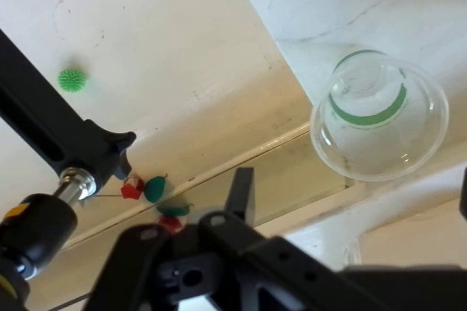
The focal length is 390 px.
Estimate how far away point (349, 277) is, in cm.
9.3
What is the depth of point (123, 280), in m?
0.09
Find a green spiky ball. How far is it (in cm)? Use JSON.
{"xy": [72, 78], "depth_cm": 62.8}
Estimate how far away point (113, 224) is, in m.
0.78
